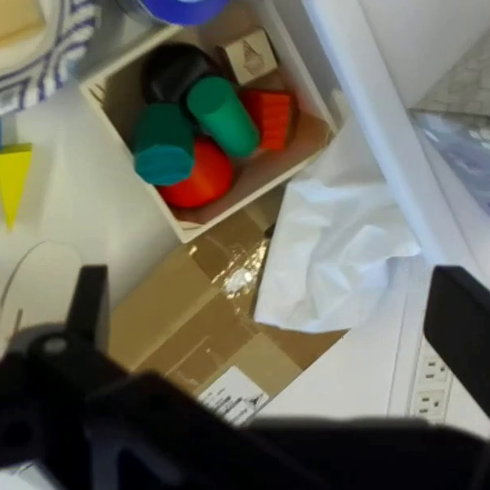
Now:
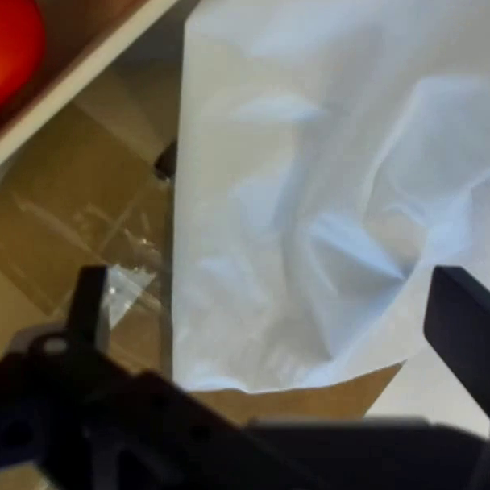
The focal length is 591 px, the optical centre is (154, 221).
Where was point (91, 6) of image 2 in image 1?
[248, 163]
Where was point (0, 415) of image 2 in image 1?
on the gripper
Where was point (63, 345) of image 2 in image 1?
on the gripper
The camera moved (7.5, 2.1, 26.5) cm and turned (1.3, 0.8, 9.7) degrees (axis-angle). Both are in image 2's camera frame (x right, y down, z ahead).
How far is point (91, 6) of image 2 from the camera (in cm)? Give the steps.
Match in image 1: (248, 163)
Lens distortion: small
Without the rotation = (248, 163) rotated by (-1.3, -0.8, -9.7) degrees = (229, 162)
Disparity in y = 162 - 6 = 156 px
Pixels from centre = 162 - 221 = -59 px
Depth = (focal length · move down - pixels from centre · move ahead) / disparity = (591 · 2.1 - (-59) · 26.5) / 156 = (1241.1 - (-1563.5)) / 156 = 2804.6 / 156 = 18.0 cm
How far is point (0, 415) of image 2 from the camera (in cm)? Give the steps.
Match in image 1: it moves with the camera, so can't triangulate
Estimated depth ≈ 11.1 cm
